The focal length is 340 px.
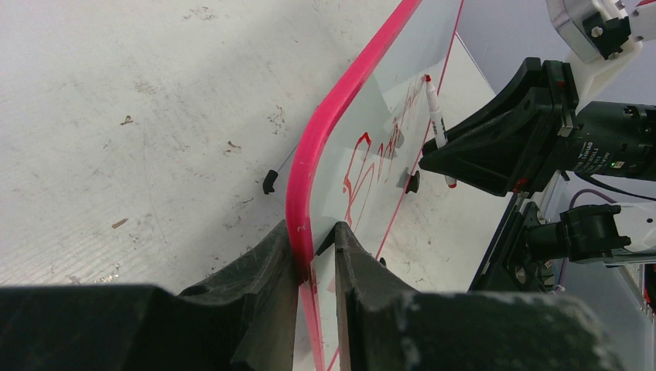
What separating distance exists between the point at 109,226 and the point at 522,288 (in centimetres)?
59.8

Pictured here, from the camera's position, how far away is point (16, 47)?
0.862 feet

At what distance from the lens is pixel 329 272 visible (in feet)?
0.51

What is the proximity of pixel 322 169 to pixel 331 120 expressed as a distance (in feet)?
0.05

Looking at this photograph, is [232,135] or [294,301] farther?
[232,135]

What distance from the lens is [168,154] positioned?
0.30 metres

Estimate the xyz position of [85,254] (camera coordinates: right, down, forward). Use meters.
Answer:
(-0.182, 0.049, 0.251)

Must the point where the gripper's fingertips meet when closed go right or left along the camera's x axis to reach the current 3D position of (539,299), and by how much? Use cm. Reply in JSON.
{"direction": "right", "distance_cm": 2.7}

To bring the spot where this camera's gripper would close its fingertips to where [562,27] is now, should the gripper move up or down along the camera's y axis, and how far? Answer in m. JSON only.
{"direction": "up", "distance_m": 0.112}

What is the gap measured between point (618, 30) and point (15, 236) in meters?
0.40

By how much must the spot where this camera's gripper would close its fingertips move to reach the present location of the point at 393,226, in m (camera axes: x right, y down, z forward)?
(0.093, 0.031, 0.289)

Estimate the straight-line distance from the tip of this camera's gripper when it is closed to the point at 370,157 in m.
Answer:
0.04

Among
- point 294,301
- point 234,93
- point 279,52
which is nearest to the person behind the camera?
point 294,301

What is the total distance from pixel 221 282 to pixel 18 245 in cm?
24.5

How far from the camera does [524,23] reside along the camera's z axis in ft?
2.25

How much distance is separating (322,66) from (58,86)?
28.6cm

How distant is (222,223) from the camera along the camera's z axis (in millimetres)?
314

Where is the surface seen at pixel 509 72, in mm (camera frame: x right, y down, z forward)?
(413, -265, 748)

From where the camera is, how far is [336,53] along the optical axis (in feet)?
1.53

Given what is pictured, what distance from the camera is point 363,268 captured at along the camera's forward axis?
0.09 m

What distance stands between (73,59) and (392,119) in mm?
279

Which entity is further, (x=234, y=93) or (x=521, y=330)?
(x=234, y=93)

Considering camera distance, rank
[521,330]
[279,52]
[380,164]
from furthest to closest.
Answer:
1. [279,52]
2. [380,164]
3. [521,330]

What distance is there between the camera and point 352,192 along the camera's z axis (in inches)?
5.91

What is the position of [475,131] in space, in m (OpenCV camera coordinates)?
(0.124, -0.049, 0.278)

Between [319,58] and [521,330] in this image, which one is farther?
[319,58]

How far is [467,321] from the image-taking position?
3.2 centimetres
